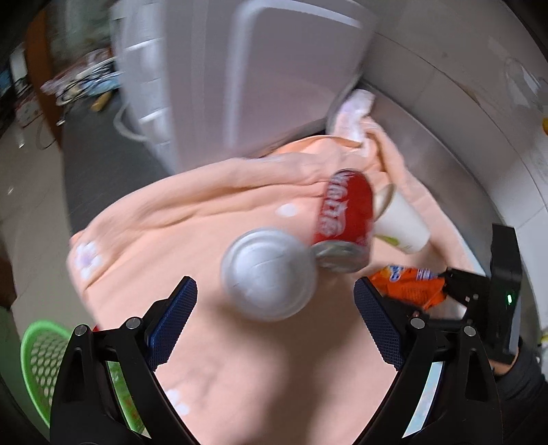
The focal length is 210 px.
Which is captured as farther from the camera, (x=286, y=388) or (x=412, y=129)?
(x=412, y=129)

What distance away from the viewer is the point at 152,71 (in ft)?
0.354

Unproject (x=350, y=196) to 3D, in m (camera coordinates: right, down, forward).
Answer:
(0.079, -0.026, 0.213)

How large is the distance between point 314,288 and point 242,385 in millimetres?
130

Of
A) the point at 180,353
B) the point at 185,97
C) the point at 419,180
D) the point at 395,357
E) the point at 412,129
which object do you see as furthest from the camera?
the point at 419,180

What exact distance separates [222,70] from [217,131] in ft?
0.218

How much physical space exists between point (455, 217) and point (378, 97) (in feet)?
0.881

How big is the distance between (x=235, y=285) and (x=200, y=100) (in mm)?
176

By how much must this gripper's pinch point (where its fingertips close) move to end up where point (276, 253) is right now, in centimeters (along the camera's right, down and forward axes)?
(0.1, 0.0, 9.5)

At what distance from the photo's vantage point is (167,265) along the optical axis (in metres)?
0.199

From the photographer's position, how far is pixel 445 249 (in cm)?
27.4

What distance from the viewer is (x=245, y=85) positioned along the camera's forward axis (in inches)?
6.30

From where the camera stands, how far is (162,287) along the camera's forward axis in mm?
186

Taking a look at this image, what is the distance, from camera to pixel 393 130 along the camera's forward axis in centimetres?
31.9

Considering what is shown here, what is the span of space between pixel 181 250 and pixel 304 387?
0.195m

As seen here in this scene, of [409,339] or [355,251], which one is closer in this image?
[409,339]

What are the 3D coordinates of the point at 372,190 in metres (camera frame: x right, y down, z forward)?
(0.115, -0.036, 0.232)

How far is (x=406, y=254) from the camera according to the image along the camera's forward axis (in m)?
0.270

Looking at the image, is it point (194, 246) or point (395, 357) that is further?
point (194, 246)

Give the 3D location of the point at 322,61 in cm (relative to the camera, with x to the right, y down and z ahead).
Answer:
(5.4, -18.7, 19.1)

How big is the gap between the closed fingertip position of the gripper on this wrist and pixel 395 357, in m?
0.087

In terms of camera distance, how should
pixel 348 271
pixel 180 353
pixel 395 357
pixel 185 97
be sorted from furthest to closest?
pixel 348 271 → pixel 180 353 → pixel 185 97 → pixel 395 357

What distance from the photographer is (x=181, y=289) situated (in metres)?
0.091

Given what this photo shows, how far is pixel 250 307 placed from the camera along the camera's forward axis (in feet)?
0.635

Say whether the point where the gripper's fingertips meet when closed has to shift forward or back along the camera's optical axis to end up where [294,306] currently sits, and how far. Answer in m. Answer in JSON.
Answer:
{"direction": "forward", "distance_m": 0.069}

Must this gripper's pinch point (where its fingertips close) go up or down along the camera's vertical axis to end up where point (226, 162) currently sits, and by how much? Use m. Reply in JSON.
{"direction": "up", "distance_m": 0.097}

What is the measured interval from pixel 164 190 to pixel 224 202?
7.1cm
